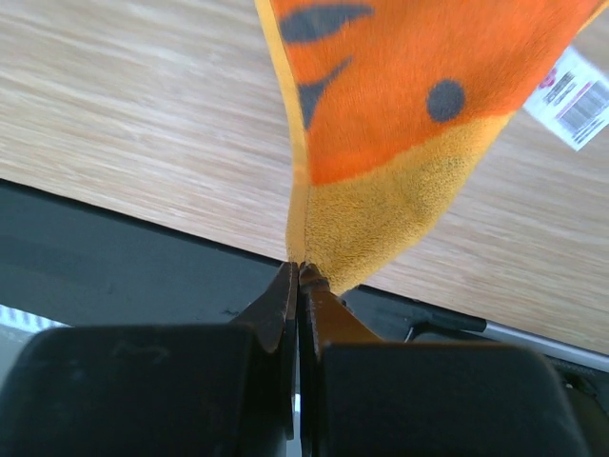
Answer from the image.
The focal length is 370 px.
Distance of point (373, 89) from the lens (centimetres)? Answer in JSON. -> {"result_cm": 18.0}
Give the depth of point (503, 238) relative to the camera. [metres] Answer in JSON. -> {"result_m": 0.213}
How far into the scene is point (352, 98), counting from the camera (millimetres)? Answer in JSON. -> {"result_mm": 183}
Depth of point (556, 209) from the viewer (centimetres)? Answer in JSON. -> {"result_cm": 20.1}
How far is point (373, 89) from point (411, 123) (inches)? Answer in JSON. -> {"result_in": 1.0}
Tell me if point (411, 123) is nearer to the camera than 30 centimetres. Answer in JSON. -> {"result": true}
